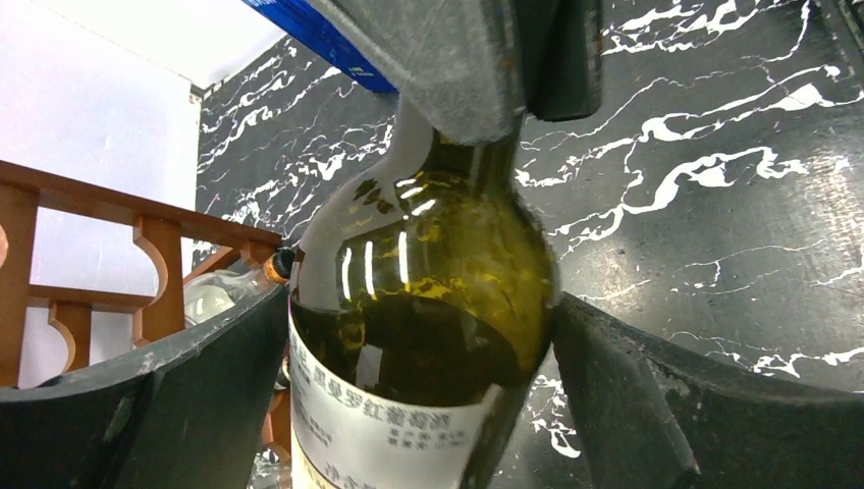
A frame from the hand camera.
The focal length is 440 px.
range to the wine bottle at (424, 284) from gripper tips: 0.056 metres
